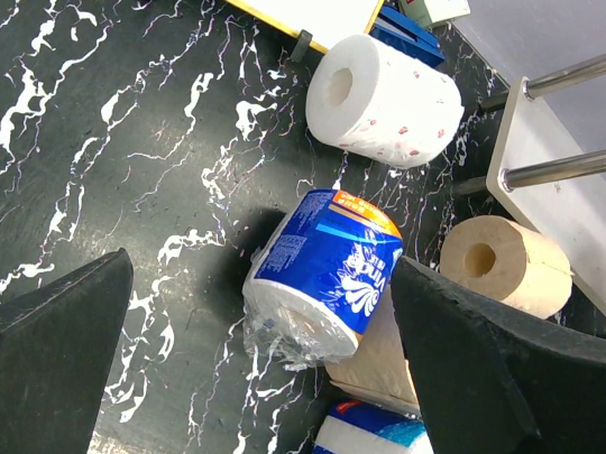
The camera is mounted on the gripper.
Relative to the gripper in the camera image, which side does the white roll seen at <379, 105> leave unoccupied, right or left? left
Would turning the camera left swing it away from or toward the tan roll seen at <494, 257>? away from
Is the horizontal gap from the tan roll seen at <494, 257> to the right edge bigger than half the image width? no
